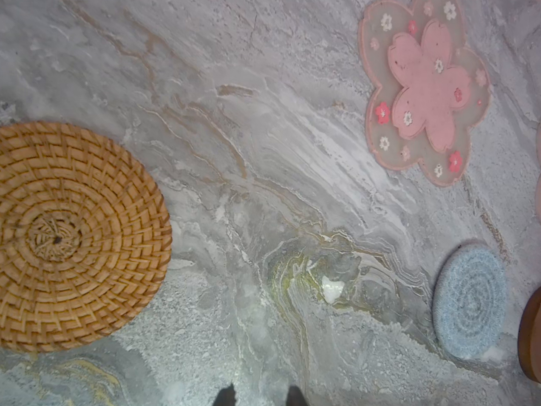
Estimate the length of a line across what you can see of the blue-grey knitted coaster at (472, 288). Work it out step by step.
Physical size ≈ 10.3 cm
Opposite edges: (463, 358), (475, 244)
Size in pixels = √((475 - 463)² + (358 - 244)²) = 115 px
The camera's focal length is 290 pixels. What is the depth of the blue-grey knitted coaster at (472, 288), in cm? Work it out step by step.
Distance = focal length · physical size / size in pixels = 290 · 10.3 / 115 = 26.0 cm
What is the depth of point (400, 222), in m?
0.241
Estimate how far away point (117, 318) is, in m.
0.157
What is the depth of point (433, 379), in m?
0.270
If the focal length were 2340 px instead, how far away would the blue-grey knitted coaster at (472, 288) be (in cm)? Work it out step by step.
Distance = focal length · physical size / size in pixels = 2340 · 10.3 / 115 = 209.6 cm
